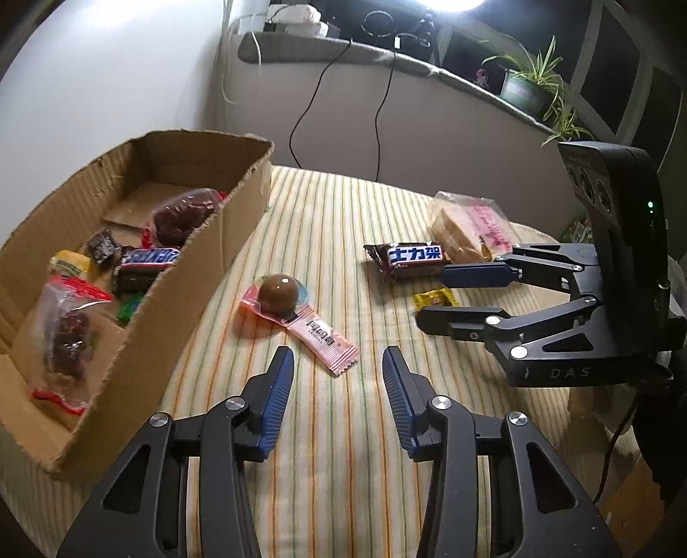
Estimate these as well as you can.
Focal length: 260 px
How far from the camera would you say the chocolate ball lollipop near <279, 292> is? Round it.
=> 0.16 meters
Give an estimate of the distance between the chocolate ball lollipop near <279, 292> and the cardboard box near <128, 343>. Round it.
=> 0.10 meters
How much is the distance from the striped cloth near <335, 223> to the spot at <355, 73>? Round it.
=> 0.43 meters
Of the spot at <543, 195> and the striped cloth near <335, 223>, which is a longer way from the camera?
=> the spot at <543, 195>
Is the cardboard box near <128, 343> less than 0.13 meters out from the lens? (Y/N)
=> Y
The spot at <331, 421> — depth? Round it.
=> 0.13 meters
